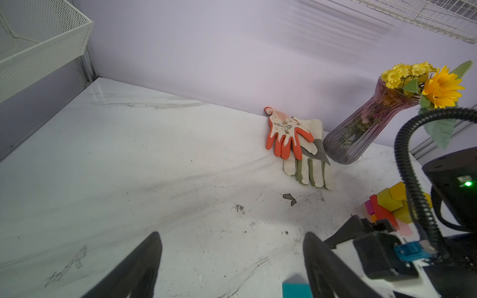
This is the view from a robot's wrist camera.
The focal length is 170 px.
Q: gripper to the teal block: go left or go right? Reply in plain English.
A: My answer: right.
Q: Tell me whether the jaws would still fall short of the teal block once pushed 0.1m along their axis. True or false?
A: false
